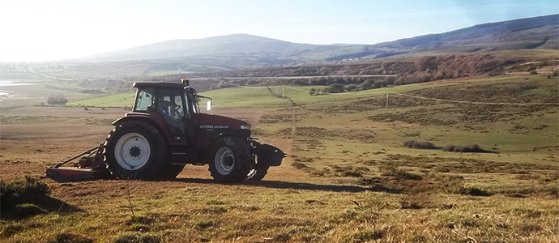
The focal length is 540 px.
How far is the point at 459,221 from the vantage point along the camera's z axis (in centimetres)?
771

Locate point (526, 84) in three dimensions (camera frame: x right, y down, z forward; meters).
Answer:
(23.59, -3.51, 51.47)

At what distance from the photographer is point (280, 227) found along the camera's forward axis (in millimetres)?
7793

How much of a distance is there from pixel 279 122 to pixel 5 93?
29635mm

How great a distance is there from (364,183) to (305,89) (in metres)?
59.1

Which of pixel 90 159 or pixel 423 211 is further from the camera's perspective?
pixel 90 159

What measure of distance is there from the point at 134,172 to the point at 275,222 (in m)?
8.02

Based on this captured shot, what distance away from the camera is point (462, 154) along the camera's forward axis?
107 ft

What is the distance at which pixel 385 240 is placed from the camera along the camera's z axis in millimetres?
6633

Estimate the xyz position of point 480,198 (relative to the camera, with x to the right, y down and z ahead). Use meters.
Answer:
(4.80, 1.83, 12.94)

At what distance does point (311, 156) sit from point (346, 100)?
31.3 m

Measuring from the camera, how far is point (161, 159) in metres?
14.9

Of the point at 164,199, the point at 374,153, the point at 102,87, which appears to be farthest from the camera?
the point at 102,87

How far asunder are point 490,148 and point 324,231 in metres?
31.2

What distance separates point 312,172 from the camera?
67.1 feet

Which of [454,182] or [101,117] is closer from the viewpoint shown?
[454,182]

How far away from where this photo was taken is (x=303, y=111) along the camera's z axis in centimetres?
5756

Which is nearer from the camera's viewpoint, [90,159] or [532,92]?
[90,159]

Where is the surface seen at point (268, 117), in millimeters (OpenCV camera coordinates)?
(-1072, -357, 52938)

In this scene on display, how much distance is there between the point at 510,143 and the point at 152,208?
32527mm

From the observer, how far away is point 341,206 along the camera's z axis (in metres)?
10.3

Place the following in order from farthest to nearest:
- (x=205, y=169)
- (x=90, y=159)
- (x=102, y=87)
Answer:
1. (x=102, y=87)
2. (x=205, y=169)
3. (x=90, y=159)

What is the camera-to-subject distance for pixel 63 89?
7431 cm
